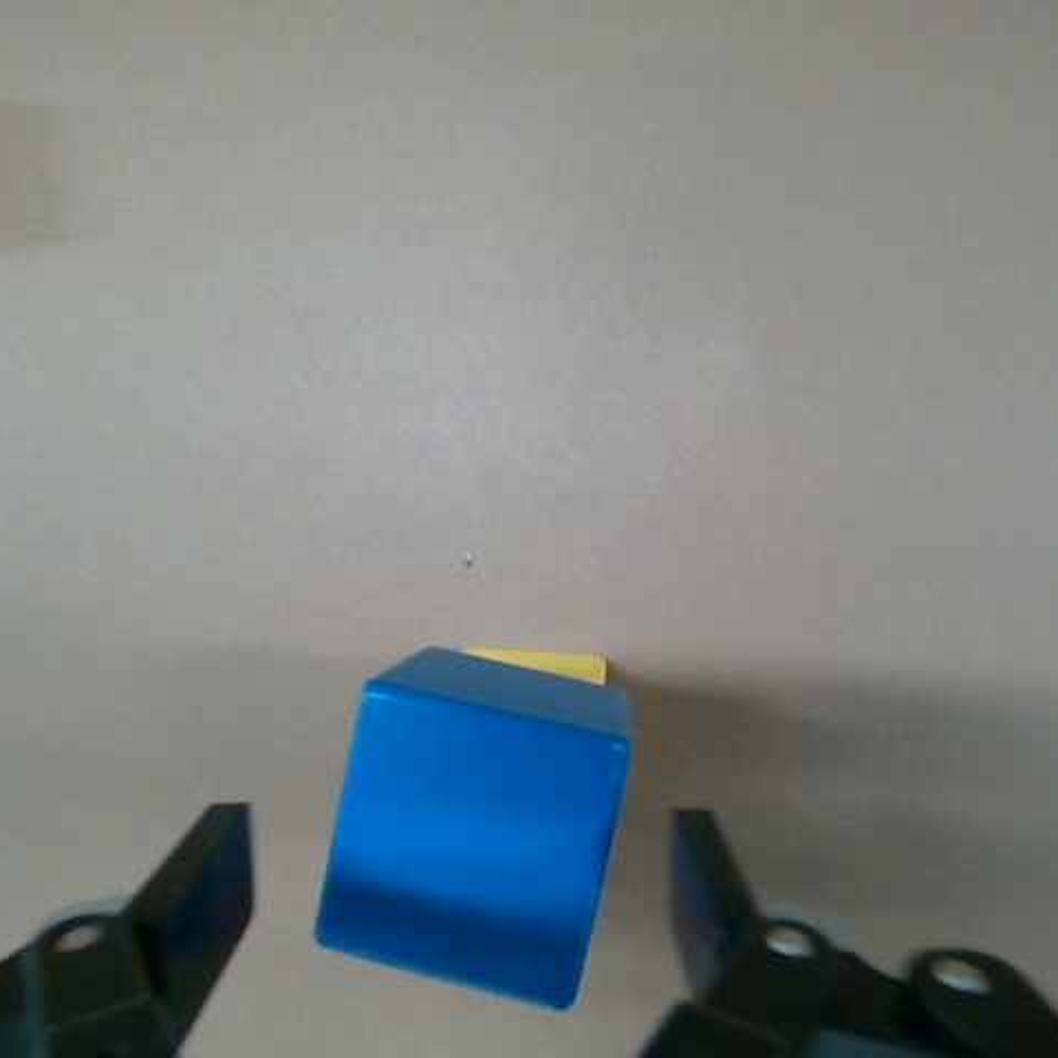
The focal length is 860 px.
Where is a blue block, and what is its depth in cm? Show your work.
Location: (477, 849)
Opposite edges: (341, 794), (608, 852)
Apparent span = √((608 − 341)² + (852 − 794)²) = 273 px
Real span ≈ 5.5 cm
Distance = focal length × real span ÷ apparent span = 860 × 5.5 ÷ 273 = 17.3 cm
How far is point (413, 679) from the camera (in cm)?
18.5
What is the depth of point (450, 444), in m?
0.300
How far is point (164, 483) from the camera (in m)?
0.311
